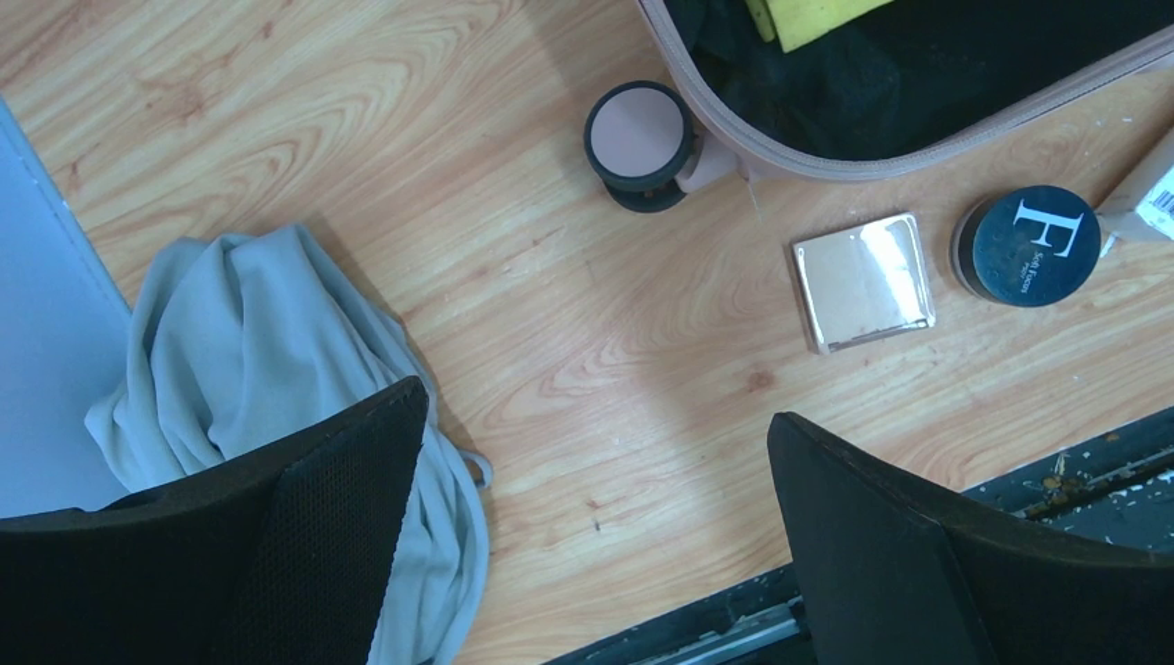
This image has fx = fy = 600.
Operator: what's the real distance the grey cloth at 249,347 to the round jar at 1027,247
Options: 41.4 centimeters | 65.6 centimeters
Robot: 41.4 centimeters
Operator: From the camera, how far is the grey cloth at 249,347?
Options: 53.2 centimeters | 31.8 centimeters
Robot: 31.8 centimeters
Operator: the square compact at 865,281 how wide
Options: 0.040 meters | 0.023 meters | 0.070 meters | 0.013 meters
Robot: 0.070 meters
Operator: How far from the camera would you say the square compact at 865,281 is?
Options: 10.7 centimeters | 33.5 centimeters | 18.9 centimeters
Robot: 33.5 centimeters
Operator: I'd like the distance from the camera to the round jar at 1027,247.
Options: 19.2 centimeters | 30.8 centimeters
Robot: 30.8 centimeters
